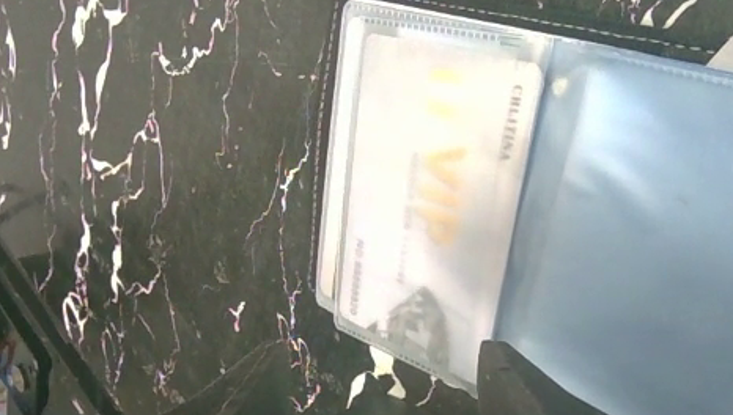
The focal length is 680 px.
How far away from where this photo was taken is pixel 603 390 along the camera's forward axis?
0.510ft

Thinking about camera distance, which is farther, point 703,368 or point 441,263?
point 441,263

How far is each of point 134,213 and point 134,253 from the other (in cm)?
2.1

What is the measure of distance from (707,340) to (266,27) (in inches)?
6.63

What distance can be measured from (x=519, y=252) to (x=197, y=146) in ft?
0.52

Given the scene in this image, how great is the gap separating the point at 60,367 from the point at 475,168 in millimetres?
363

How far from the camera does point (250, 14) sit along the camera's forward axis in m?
0.24

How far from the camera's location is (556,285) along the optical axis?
16.1 cm

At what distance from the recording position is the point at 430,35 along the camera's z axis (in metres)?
0.18

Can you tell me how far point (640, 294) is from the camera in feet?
0.48

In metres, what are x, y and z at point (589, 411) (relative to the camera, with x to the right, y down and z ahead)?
(0.032, 0.030, 0.095)

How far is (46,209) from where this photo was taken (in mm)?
399

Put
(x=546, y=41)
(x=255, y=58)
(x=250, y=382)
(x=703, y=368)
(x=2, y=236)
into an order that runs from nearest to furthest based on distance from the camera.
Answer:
(x=250, y=382) < (x=703, y=368) < (x=546, y=41) < (x=255, y=58) < (x=2, y=236)

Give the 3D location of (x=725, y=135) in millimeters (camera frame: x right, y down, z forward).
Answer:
(70, -14, 130)

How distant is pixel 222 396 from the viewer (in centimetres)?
10.6

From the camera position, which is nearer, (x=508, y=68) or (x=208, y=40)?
(x=508, y=68)

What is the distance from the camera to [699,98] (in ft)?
0.44

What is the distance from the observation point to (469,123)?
0.563ft

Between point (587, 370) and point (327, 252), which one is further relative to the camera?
point (327, 252)

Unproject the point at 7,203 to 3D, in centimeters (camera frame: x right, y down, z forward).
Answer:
(-22.9, -0.2, 44.4)

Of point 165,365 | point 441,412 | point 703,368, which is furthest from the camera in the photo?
point 165,365

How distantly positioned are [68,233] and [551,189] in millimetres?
308

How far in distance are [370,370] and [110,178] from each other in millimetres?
178
